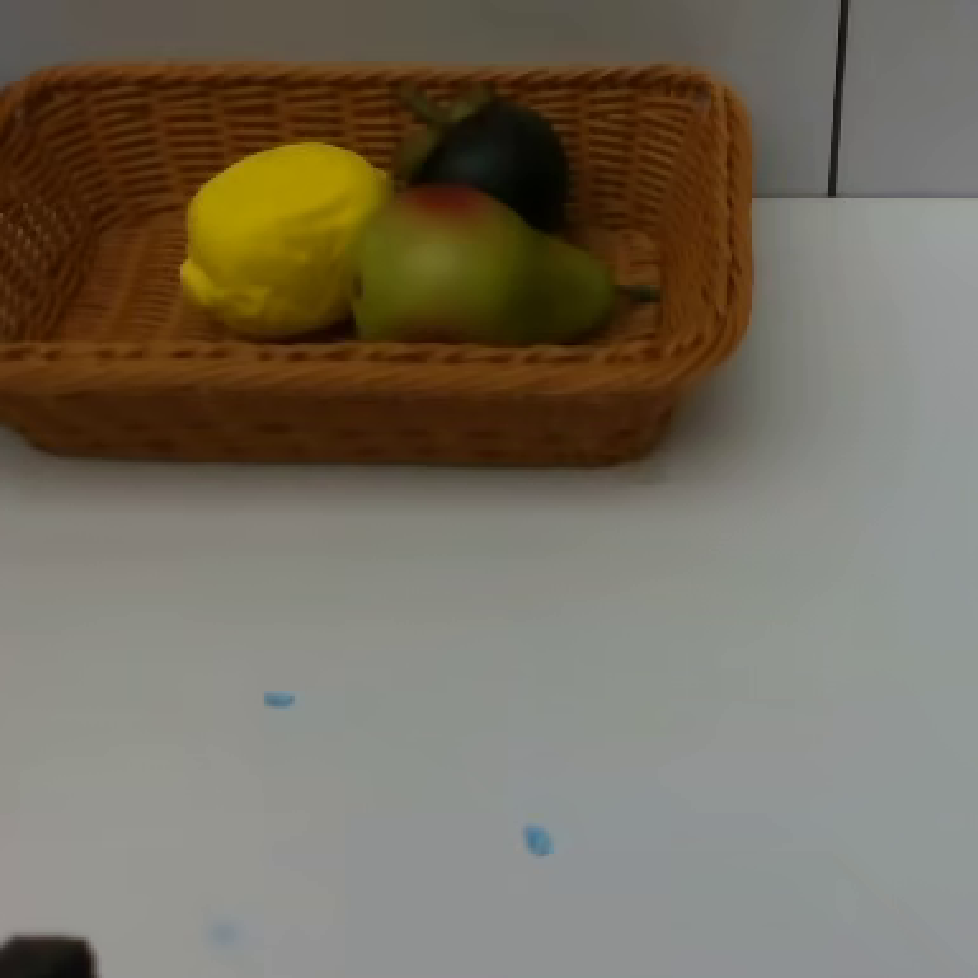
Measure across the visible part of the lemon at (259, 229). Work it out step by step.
Actual size ≈ 5.7 cm
Opposite edges: (192, 205), (350, 262)
Apparent size = sqrt((350 - 192)^2 + (262 - 205)^2) = 168 px
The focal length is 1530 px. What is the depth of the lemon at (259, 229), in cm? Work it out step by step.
Depth = focal length * actual size / apparent size = 1530 * 5.7 / 168 = 51.9 cm
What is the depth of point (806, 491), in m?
0.543
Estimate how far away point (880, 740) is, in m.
0.463
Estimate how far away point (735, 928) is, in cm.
41.9
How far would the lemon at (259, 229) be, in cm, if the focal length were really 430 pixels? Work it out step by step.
Depth = focal length * actual size / apparent size = 430 * 5.7 / 168 = 14.6 cm
